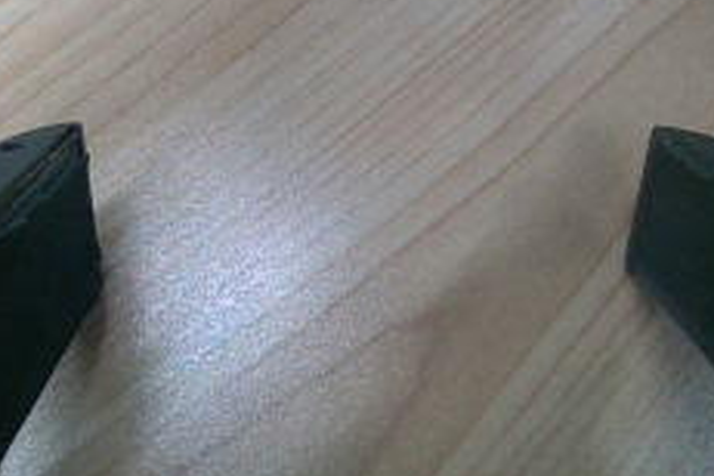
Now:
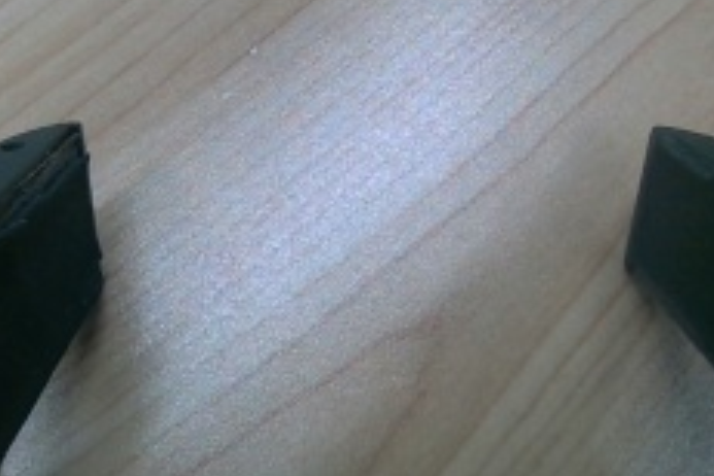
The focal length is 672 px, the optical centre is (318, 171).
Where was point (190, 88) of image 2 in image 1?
[193, 81]
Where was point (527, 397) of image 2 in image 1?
[528, 389]
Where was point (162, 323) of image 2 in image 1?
[165, 313]
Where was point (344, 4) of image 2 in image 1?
out of view
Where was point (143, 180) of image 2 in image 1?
[147, 173]
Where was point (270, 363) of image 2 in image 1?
[272, 354]
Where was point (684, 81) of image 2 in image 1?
[685, 77]
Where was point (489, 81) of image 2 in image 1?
[491, 76]
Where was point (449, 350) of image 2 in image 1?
[451, 342]
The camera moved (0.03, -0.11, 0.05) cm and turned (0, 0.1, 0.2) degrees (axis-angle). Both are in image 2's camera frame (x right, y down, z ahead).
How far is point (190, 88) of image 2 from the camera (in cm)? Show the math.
In image 1: (193, 81)
Lens distortion: small
With the camera's turn undone = (193, 81) rotated by (0, -0.1, -0.2) degrees = (191, 81)
Parallax in y = 81 - 88 = -7 px, too small to triangulate
Estimated depth ≈ 11.4 cm
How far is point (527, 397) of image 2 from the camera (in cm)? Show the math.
In image 1: (528, 389)
Lens distortion: small
With the camera's turn undone = (528, 389) rotated by (0, -0.1, -0.2) degrees = (527, 388)
Parallax in y = 388 - 397 = -9 px, too small to triangulate
Estimated depth ≈ 9.4 cm
